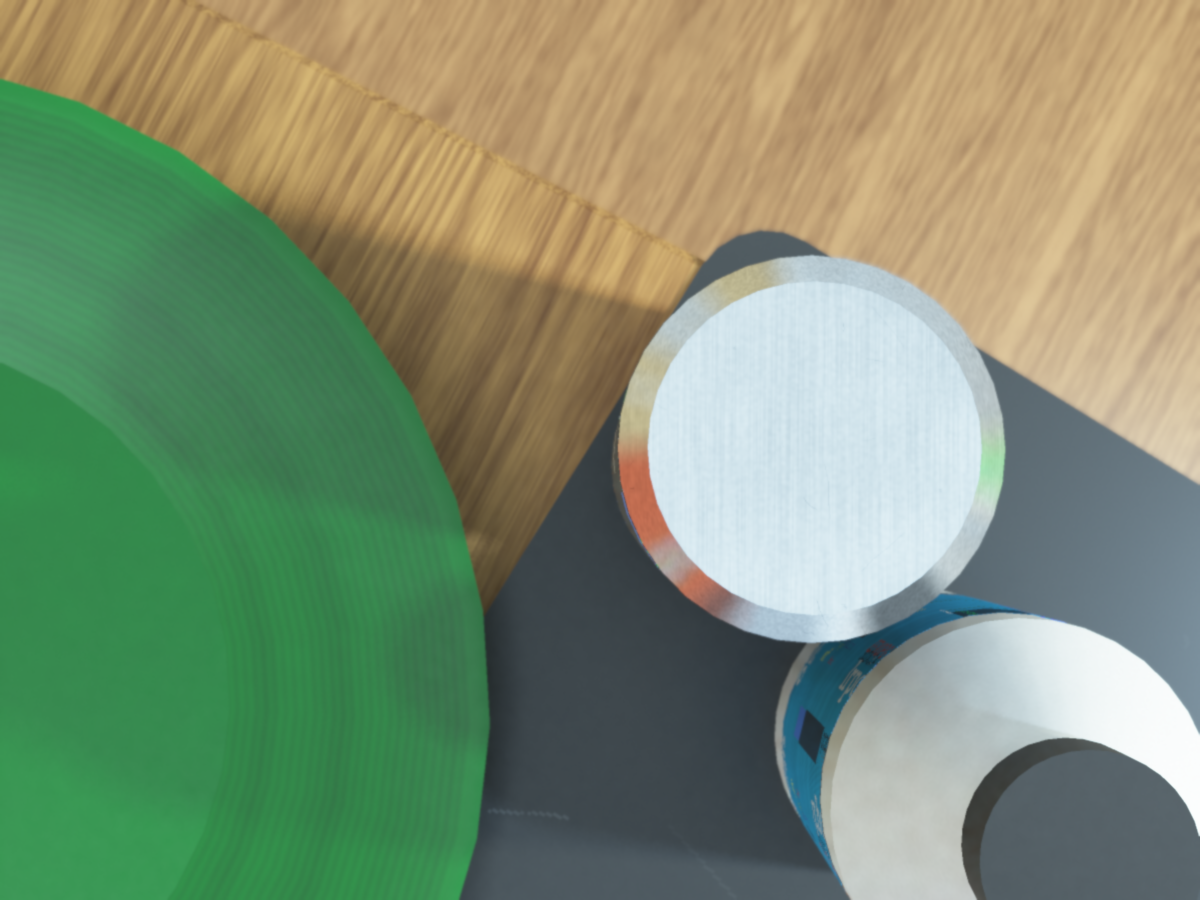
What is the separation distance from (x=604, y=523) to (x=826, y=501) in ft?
0.45

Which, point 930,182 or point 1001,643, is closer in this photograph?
point 1001,643

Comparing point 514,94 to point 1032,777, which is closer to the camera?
point 1032,777

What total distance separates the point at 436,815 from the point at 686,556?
135 millimetres

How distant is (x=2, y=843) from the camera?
0.38m

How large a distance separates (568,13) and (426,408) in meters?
0.65

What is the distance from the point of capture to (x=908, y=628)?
31.8cm

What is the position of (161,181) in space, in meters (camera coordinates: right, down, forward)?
(-0.086, -0.053, 0.370)

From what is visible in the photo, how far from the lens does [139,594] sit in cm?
38.4

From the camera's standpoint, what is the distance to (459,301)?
15.32 inches

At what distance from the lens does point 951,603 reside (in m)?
0.34

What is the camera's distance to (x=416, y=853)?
0.37 m

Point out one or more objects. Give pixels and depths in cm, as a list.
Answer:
- bottle (991,761): 26.9 cm

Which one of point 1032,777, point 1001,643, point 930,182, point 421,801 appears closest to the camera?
point 1032,777

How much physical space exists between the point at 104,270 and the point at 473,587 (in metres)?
0.10

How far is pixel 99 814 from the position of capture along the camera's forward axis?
382 millimetres

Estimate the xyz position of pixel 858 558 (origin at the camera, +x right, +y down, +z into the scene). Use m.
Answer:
(0.035, 0.015, 0.253)

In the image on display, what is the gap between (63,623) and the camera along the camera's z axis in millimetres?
383
